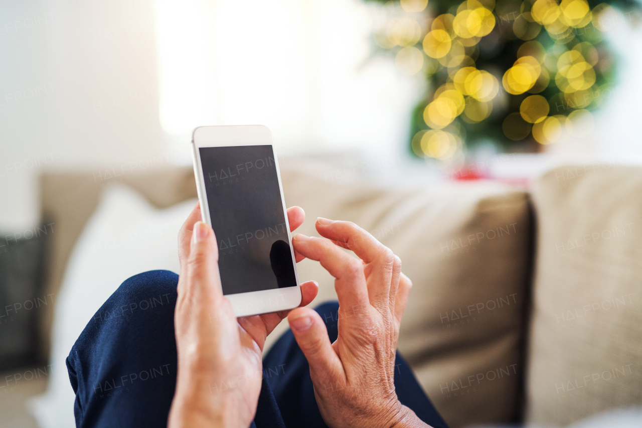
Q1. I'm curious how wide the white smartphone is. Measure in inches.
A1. 2

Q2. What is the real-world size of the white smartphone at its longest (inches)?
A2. 5

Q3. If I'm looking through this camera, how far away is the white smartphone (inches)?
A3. 13

